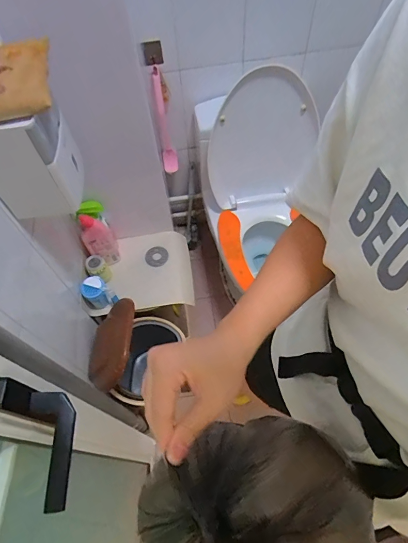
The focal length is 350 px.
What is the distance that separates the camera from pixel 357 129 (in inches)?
10.97

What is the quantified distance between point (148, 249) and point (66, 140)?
0.585 m

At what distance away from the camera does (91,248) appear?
44.51 inches

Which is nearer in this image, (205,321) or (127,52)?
(127,52)

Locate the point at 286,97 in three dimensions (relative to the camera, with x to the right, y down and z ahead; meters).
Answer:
(0.246, -0.517, 1.060)

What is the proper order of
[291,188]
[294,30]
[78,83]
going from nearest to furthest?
1. [78,83]
2. [294,30]
3. [291,188]

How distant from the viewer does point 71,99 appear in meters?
0.979

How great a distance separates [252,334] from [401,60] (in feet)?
0.787

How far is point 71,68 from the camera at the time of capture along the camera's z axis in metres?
0.907

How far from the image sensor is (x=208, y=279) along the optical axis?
156.6 centimetres

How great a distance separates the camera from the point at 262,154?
118.3 centimetres

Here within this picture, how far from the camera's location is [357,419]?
1.290 feet

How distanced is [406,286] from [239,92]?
0.931 metres

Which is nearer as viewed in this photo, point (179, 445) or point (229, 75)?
point (179, 445)

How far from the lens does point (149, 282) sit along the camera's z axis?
1.177 m

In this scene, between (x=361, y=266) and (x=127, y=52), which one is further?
(x=127, y=52)

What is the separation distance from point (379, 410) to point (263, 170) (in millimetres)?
1007

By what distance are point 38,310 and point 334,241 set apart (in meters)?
0.894

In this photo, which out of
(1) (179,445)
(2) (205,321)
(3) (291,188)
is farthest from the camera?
(2) (205,321)

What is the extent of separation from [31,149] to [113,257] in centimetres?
61.5

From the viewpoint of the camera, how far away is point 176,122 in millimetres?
1245

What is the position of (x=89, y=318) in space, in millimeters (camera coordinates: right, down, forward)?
(-366, 153, 1120)

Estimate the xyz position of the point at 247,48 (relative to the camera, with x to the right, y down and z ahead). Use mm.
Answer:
(132, -683, 1098)
